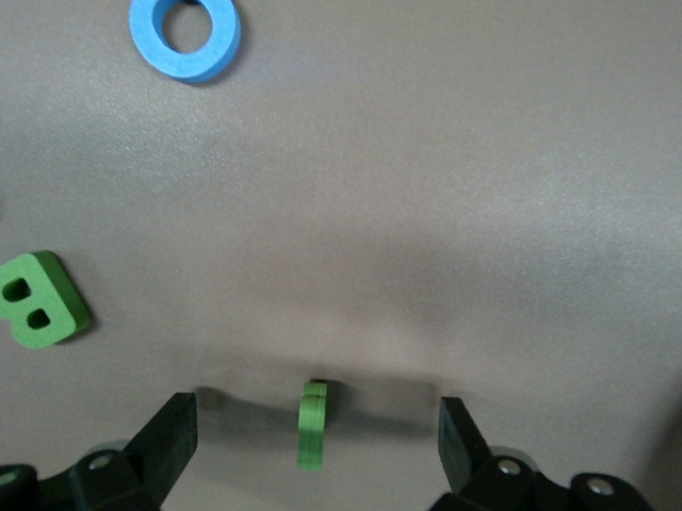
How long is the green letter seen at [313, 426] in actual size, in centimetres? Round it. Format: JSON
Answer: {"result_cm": 3}
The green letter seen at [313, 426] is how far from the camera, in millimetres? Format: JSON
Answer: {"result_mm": 130}
